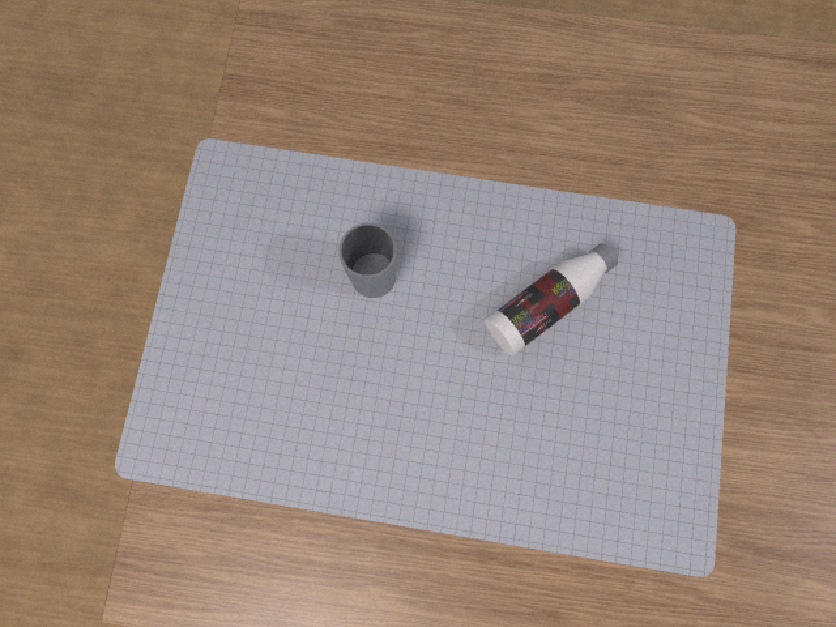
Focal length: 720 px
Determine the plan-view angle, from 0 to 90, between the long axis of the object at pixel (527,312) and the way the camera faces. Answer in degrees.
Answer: 54
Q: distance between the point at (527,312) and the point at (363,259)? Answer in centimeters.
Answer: 19.2
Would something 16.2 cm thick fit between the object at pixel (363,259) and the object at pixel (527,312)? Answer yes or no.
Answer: No
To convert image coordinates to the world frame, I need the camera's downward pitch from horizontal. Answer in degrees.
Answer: 76
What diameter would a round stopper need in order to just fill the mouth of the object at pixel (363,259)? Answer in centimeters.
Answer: 5.3
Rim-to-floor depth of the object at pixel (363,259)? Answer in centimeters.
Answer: 8.1
